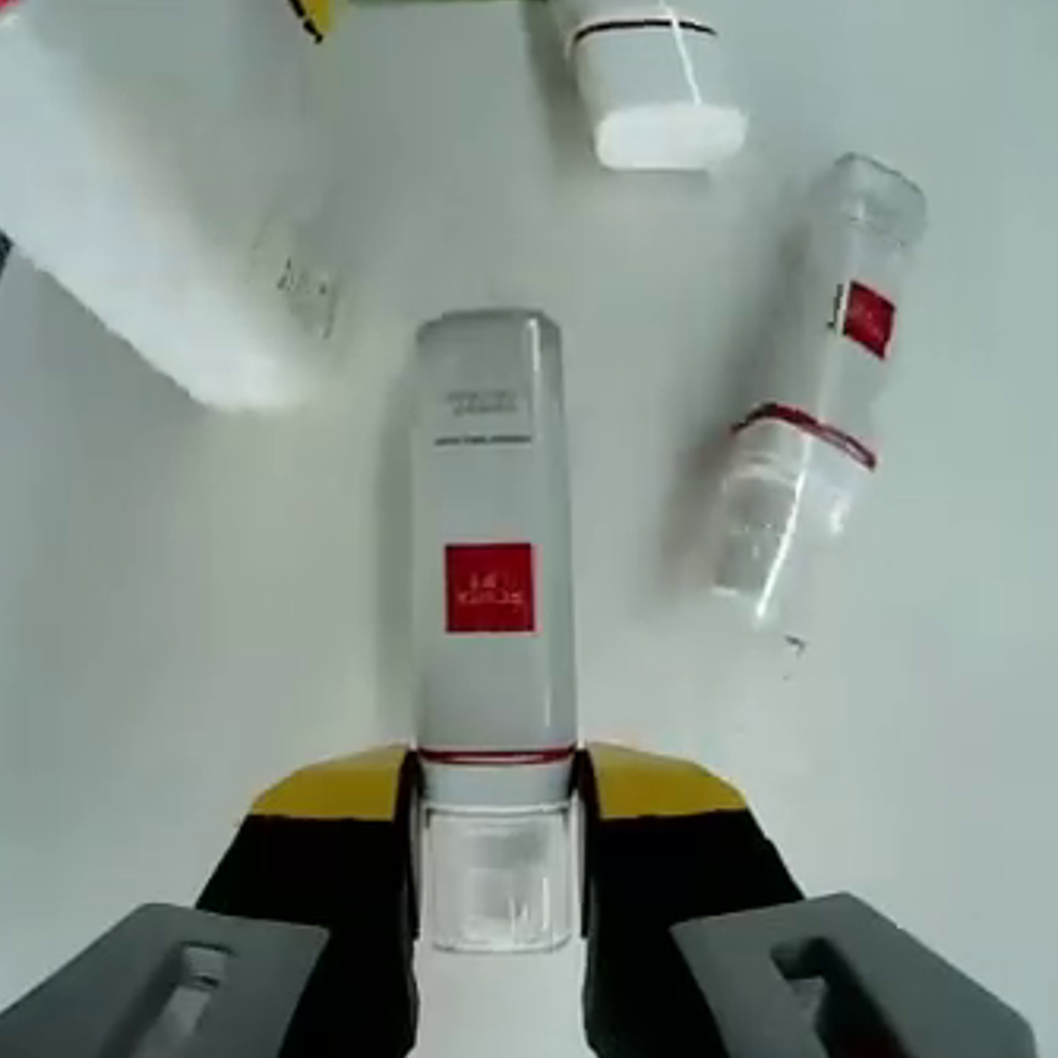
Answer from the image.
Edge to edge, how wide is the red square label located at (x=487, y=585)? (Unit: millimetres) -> around 14 millimetres
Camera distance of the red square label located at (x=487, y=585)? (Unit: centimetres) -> around 10.5 centimetres
